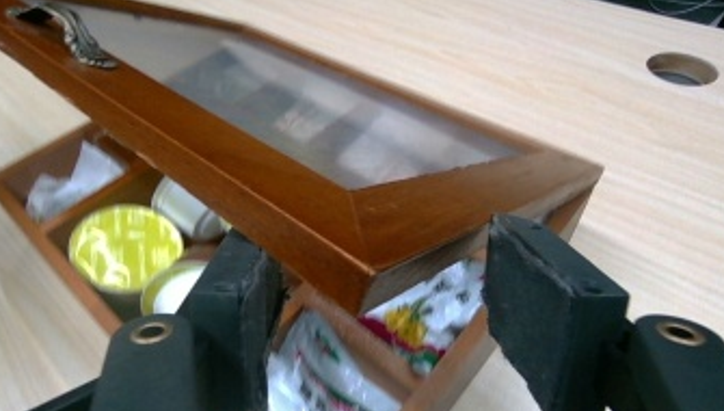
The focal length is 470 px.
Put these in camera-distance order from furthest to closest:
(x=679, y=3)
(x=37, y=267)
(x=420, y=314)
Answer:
1. (x=679, y=3)
2. (x=37, y=267)
3. (x=420, y=314)

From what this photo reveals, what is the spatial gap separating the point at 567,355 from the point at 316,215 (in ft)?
0.149

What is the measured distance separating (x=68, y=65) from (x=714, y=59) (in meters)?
0.461

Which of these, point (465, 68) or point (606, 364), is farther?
point (465, 68)

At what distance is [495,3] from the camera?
0.479 m

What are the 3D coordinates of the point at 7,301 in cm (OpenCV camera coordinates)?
(-20.2, 5.5, 25.6)

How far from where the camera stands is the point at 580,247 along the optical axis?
26.9cm

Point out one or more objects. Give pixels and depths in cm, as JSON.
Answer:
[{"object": "round yellow-topped pod", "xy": [122, 247], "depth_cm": 23.1}]

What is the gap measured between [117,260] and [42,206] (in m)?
0.078

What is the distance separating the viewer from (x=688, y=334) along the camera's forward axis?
0.217 ft

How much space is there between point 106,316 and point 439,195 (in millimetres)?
153

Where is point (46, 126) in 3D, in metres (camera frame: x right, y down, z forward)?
(-0.256, -0.064, 0.370)

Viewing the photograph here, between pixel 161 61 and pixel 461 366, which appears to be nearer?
pixel 461 366

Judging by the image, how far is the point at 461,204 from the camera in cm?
11.3

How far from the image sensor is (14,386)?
22.2cm

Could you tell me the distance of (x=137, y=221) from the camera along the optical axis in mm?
243

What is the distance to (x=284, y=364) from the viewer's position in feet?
0.570

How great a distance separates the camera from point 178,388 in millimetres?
54
